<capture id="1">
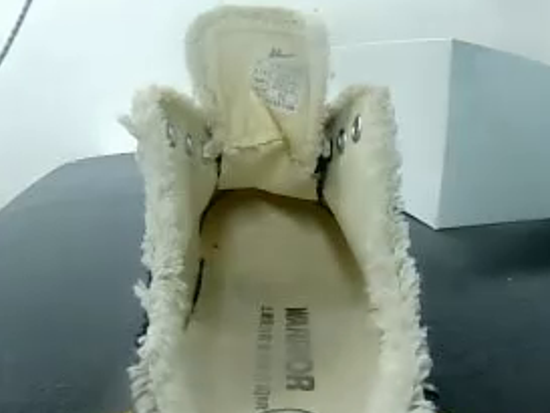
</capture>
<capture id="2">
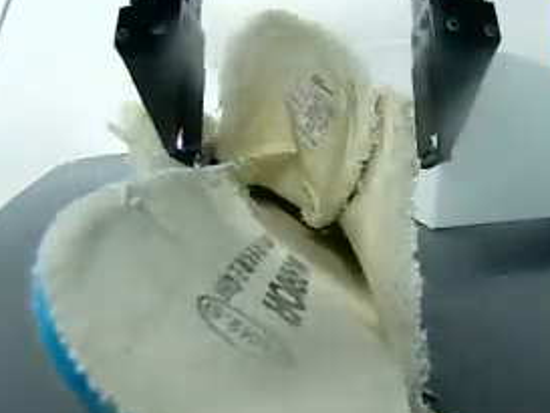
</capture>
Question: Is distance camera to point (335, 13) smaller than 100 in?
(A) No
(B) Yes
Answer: B

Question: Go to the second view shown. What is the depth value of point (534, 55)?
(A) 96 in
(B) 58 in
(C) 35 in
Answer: B

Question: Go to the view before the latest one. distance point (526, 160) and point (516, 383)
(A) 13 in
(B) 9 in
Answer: B

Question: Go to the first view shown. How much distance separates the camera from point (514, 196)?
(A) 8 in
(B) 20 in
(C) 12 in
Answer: C

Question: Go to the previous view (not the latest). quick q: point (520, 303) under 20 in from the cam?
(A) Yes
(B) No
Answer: A

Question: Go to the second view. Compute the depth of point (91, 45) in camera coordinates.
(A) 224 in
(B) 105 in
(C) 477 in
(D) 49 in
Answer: D

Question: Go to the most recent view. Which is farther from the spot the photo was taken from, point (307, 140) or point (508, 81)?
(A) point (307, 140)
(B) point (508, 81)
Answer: B

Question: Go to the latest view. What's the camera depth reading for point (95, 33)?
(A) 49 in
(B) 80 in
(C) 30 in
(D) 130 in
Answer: A

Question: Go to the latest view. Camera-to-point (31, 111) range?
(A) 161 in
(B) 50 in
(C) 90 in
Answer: B

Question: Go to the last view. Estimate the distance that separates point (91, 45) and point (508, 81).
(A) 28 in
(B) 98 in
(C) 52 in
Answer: C

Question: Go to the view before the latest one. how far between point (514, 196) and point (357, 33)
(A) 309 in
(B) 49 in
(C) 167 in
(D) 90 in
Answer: B

